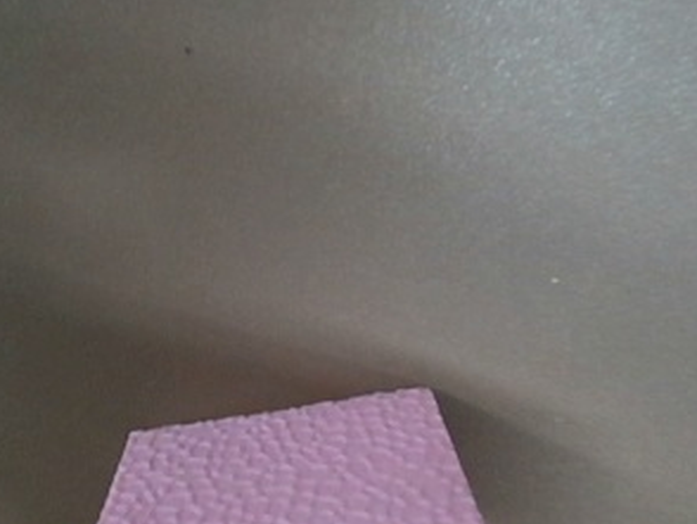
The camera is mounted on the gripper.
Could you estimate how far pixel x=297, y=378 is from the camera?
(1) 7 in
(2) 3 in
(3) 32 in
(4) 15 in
1
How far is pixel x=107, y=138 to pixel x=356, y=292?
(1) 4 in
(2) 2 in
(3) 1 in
2
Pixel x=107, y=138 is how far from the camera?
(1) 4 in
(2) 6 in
2
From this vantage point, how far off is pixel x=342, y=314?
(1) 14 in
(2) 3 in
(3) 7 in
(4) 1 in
3
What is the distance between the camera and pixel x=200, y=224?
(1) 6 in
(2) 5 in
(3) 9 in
1
